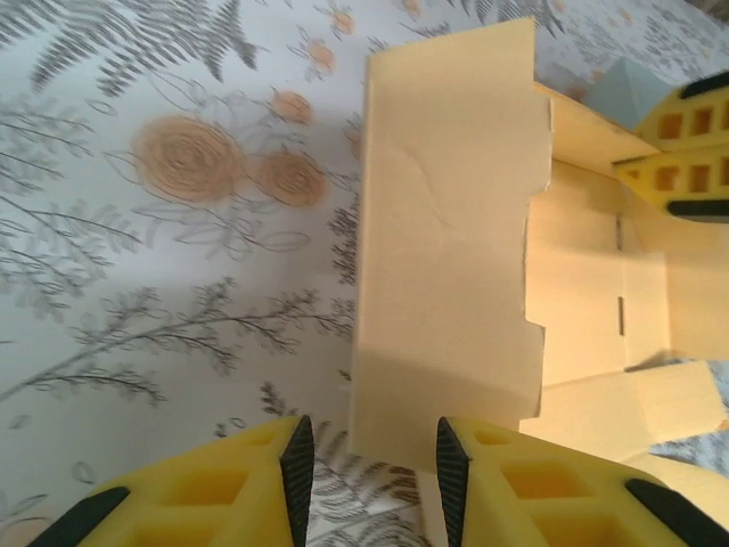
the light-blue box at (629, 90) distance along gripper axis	0.24 m.
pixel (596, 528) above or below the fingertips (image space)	Below.
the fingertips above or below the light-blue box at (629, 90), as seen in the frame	Below.
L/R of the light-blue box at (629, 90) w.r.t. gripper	Right.
